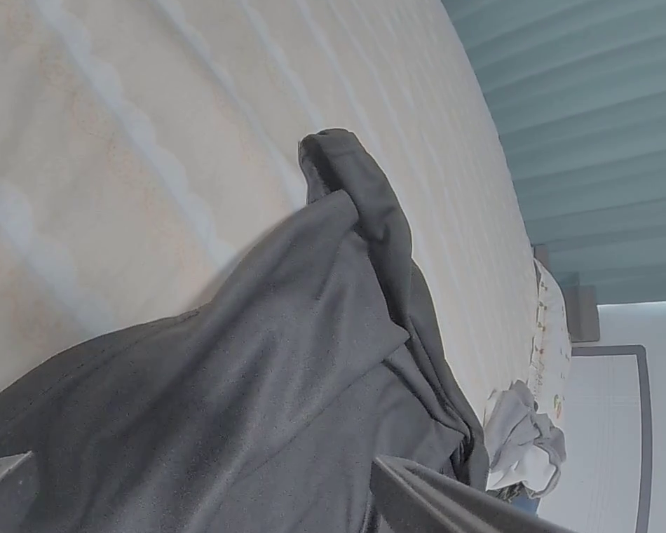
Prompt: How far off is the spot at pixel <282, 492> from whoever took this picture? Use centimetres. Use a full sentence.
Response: The spot at pixel <282, 492> has a depth from the camera of 20 cm.

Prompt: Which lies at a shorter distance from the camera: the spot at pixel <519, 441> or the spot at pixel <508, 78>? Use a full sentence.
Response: Depth-wise, of the spot at pixel <519, 441> and the spot at pixel <508, 78>, the nearer is the spot at pixel <519, 441>.

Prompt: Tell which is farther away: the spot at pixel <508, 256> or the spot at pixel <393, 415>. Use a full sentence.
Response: Looking at the spot at pixel <508, 256> and the spot at pixel <393, 415>, the one further back is the spot at pixel <508, 256>.

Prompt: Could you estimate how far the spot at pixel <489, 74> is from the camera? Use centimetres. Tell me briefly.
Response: The depth of the spot at pixel <489, 74> is 139 cm.

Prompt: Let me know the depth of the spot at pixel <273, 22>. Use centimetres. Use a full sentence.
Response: Seen from the camera, the spot at pixel <273, 22> lies at a depth of 26 cm.

